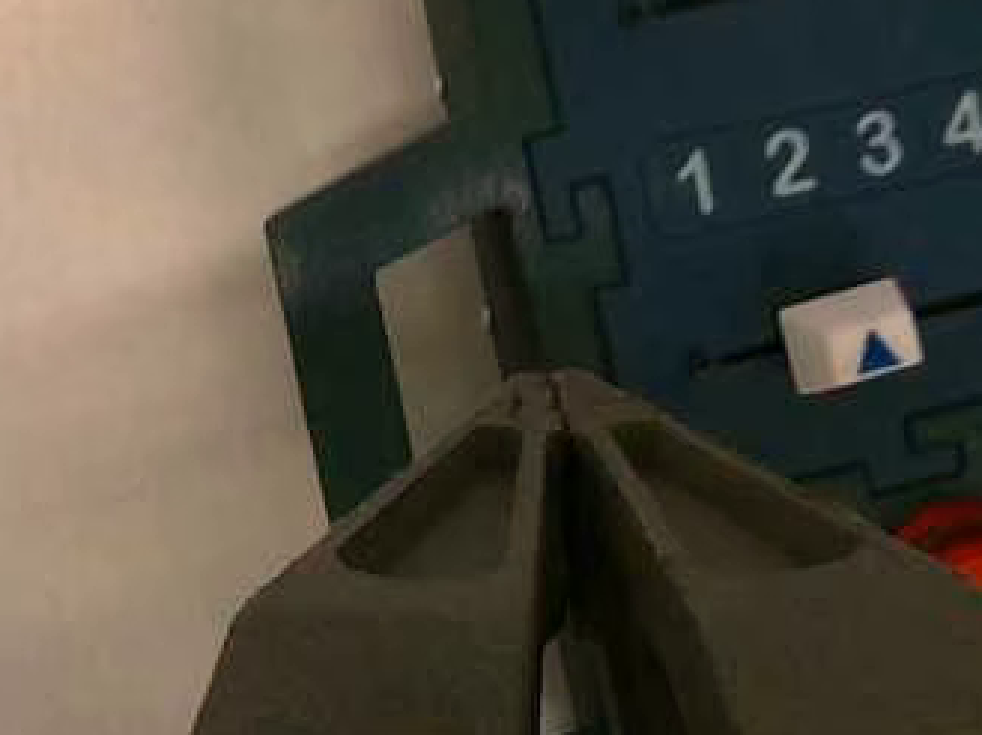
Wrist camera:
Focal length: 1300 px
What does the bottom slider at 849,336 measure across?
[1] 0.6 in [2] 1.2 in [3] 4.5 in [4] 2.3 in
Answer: 1
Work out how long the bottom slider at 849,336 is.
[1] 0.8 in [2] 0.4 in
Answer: 1
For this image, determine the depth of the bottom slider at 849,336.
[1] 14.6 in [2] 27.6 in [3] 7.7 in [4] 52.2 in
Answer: 3
